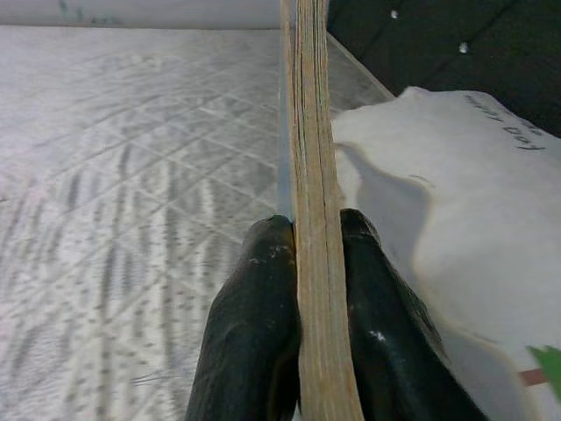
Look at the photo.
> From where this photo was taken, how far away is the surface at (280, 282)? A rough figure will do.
6 cm.
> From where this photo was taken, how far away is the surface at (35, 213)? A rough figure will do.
52 cm.
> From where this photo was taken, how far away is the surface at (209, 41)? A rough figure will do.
110 cm.
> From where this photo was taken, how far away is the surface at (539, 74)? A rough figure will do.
55 cm.
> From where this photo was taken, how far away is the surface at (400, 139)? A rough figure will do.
49 cm.
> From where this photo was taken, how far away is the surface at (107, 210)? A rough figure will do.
54 cm.
